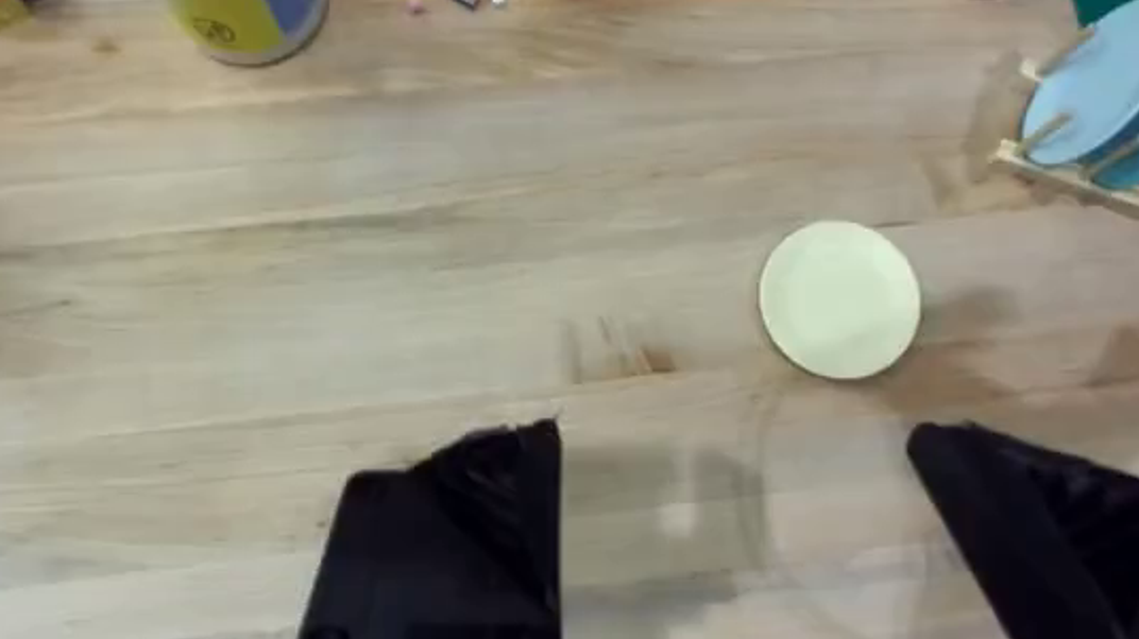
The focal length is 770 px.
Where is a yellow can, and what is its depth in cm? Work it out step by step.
Pixel: (243, 26)
Endpoints: (185, 30), (319, 30)
Apparent size = 319 - 185 = 134 px
Real size ≈ 8.9 cm
Distance = focal length × real size / apparent size = 770 × 8.9 / 134 = 51.1 cm
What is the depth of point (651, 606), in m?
0.518
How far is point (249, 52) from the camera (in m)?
0.546
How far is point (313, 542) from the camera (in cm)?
51.7
